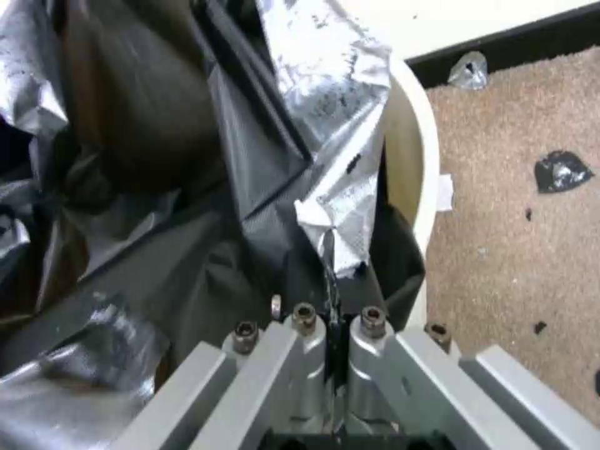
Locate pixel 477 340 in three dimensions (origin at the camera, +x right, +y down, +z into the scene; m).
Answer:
(0.243, 0.115, 0.414)

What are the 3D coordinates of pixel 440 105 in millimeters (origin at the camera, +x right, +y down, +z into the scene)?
(264, -173, 571)

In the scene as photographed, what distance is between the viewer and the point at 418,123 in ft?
0.81

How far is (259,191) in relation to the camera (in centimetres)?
13.4

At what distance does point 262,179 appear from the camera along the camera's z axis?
0.13m

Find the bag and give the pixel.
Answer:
[188,187]

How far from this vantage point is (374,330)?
9.2 cm

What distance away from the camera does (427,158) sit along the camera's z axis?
9.45 inches

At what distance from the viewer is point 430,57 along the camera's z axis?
0.56 m

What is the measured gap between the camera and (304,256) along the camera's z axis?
4.87 inches

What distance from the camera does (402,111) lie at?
10.20 inches
